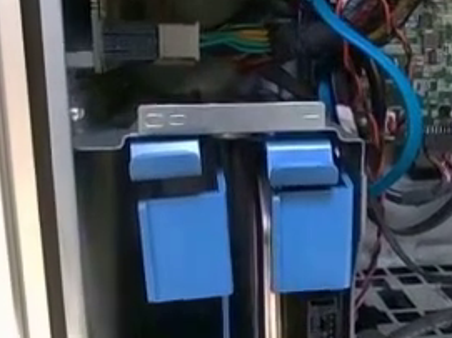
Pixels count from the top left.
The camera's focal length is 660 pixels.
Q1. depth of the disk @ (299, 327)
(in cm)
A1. Roughly 17.2 cm

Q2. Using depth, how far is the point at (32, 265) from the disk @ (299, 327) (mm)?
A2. Roughly 172 mm

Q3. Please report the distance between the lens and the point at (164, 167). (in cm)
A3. Roughly 15.4 cm

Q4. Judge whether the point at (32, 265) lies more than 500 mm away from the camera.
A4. No

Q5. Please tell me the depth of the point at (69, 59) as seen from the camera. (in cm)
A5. Roughly 15.4 cm

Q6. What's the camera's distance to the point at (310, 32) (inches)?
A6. Roughly 8.9 in

